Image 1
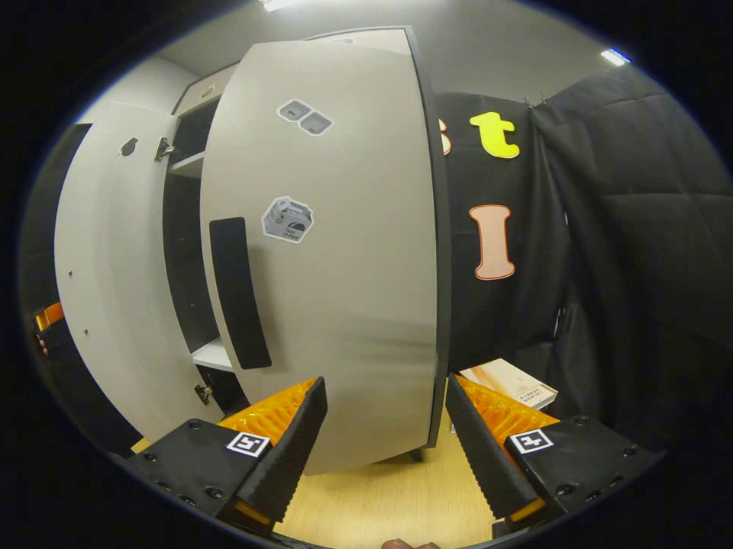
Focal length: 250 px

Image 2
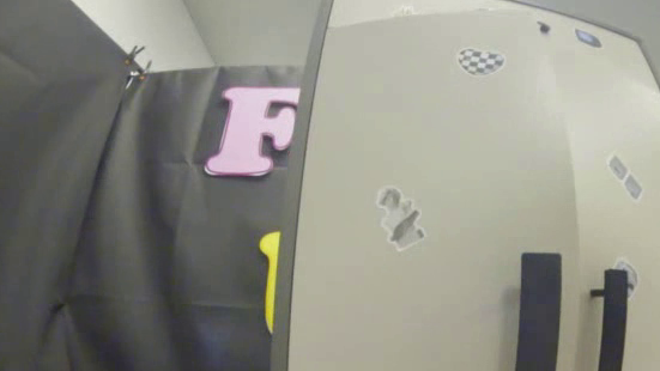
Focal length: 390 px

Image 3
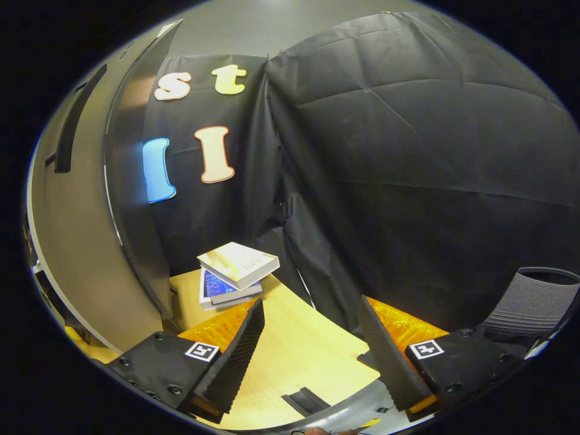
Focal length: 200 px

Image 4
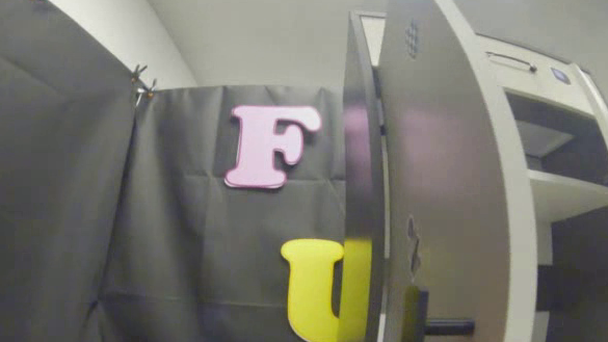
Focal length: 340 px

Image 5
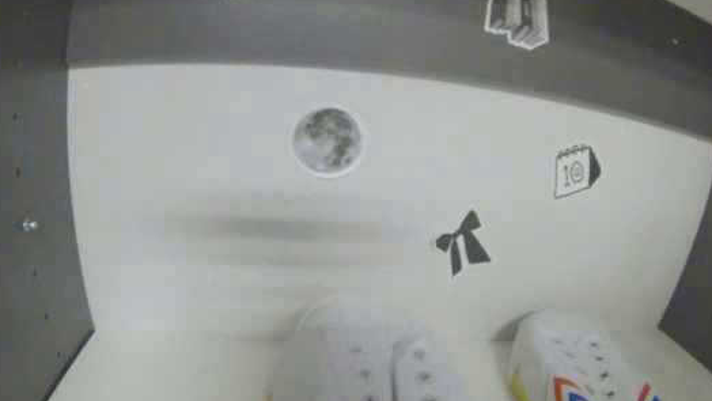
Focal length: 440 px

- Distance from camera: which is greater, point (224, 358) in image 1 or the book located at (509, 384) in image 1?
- The book located at (509, 384) in image 1
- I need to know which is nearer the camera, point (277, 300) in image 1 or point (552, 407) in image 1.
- Point (277, 300) in image 1
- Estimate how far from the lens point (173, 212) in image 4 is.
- 0.960 m
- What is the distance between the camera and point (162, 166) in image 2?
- 1.066 m
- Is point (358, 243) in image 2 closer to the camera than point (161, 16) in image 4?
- Yes
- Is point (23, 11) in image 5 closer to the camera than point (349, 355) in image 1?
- Yes
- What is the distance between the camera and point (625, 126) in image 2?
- 0.420 m
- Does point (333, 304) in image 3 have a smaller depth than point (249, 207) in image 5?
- No
